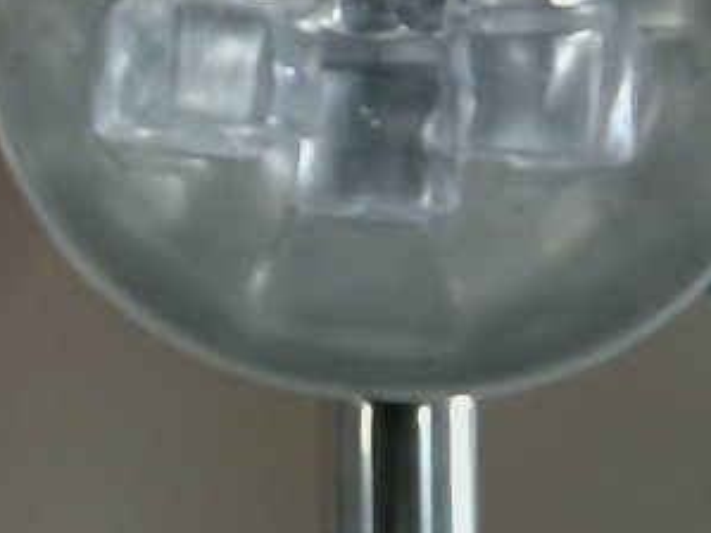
1. How far does the camera sit from the surface at (x=438, y=74)?
13.4 cm
2. Checking: how far is the surface at (x=514, y=267) from my camera right now?
12.9 cm
3. From where this photo was taken, how far away is the surface at (x=441, y=358)?
12.2 cm
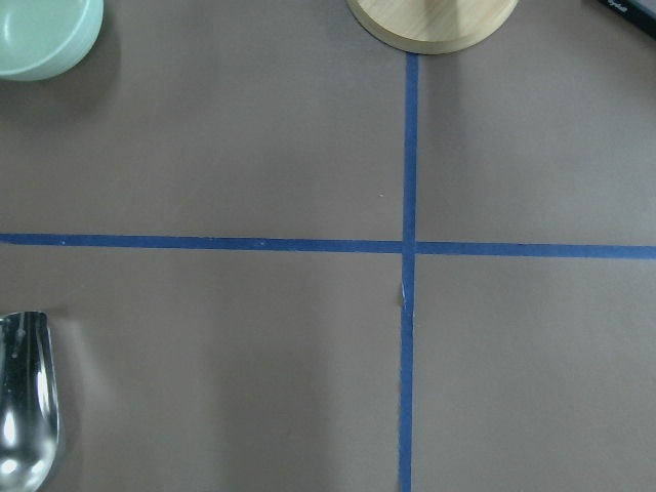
4. How far does the camera sit from the surface at (x=37, y=182)?
40.1 cm
5. Checking: how far is the surface at (x=466, y=257) from my camera right now?
37.4 cm
6. From where this photo was taken, how far away is the surface at (x=167, y=67)?
39.7 cm
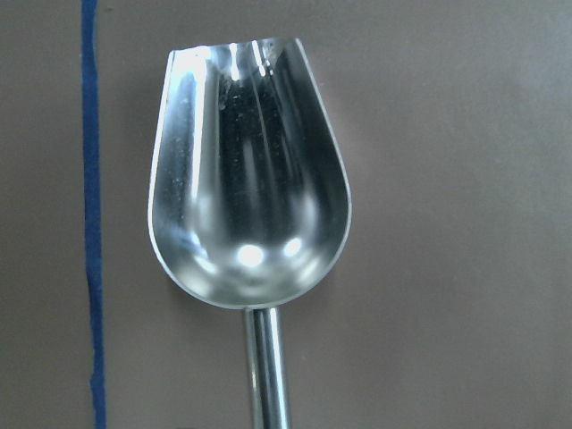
7. How far does the camera sit from the surface at (x=321, y=211)?
21.9 cm
8. Checking: how far is the surface at (x=421, y=18) from my camera right now?
23.8 cm
9. From where this photo was taken, how far away is the surface at (x=466, y=237)?
23.9 cm
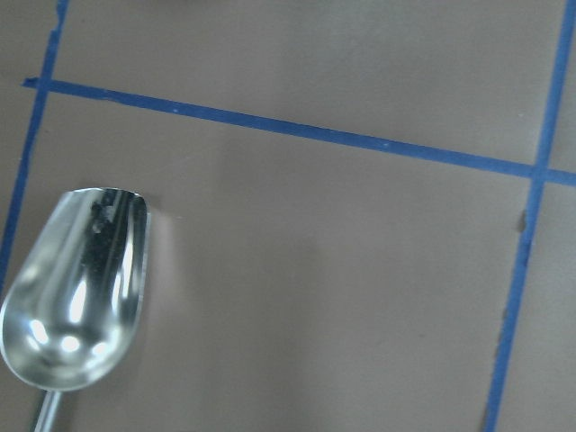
10. How far does the camera sit from the surface at (x=517, y=317)?
31.6 cm
11. Checking: how far is the surface at (x=458, y=214) from my camera right now?
32.1 cm
12. From where this photo was taken, how far away is the surface at (x=471, y=224)?
32.0 cm
